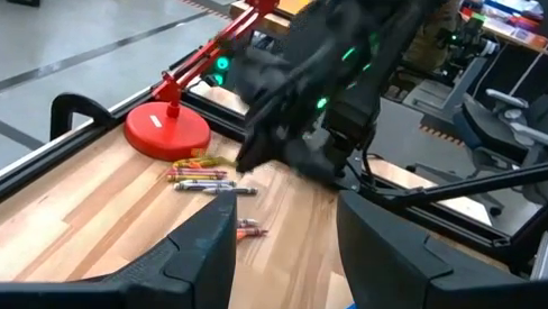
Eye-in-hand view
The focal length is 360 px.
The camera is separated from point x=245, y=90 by 37 centimeters.
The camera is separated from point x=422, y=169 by 260 centimeters.
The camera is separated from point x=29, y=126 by 184 centimeters.
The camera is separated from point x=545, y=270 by 60 centimeters.
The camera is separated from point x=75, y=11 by 327 centimeters.
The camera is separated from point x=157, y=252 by 7 centimeters.
